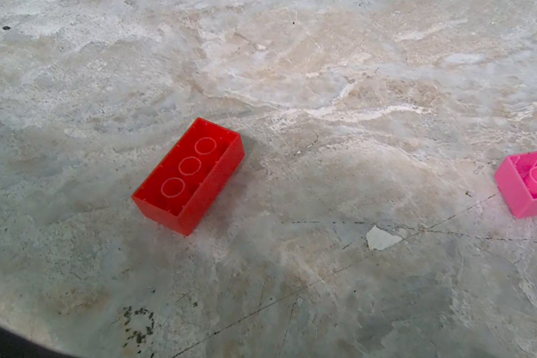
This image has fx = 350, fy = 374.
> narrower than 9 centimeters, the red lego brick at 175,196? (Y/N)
Y.
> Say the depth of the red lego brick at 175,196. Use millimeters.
197 millimeters from the camera.
